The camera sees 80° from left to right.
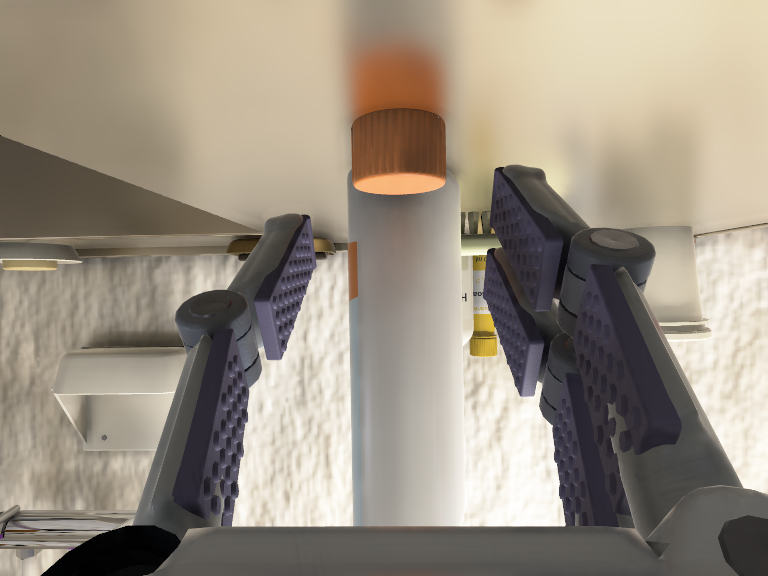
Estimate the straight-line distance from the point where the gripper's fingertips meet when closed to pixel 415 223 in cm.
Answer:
7.8

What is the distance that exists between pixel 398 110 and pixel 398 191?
0.03m

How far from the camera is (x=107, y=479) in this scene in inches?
26.29

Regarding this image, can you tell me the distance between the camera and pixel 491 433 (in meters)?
0.65

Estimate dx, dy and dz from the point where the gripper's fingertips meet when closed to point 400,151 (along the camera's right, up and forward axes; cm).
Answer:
(0.1, 3.8, 2.1)

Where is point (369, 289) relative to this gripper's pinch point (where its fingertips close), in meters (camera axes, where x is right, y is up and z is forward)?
(-0.011, -0.007, 0.078)

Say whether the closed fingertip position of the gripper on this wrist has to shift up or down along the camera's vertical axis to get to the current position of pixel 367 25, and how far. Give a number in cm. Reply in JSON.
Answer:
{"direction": "up", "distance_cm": 5.2}

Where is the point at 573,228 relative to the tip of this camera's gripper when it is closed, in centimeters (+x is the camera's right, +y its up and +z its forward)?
(3.5, 0.6, -3.4)

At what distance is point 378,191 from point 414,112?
35 millimetres

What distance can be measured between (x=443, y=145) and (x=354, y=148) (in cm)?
3.1

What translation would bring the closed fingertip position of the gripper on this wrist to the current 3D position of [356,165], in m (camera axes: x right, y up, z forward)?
(-0.014, 0.036, 0.031)

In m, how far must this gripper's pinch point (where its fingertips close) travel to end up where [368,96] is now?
0.05

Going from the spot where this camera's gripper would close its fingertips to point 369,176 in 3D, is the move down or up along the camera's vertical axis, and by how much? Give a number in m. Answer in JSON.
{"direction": "up", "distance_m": 0.031}

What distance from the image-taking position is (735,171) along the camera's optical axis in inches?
9.85

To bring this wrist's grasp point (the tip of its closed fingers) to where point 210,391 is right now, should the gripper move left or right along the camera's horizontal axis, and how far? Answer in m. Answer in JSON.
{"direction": "left", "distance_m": 0.034}

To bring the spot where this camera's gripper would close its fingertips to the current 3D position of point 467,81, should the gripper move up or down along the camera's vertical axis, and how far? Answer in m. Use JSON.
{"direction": "up", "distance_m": 0.053}

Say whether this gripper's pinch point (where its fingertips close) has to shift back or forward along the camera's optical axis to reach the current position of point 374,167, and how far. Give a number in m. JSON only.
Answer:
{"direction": "forward", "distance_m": 0.023}

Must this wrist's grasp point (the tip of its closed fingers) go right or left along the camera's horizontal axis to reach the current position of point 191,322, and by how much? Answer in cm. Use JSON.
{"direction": "left", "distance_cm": 4.3}

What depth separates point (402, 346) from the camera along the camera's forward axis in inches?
8.03

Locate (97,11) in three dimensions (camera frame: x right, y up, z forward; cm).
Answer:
(-5.9, 5.7, 9.6)
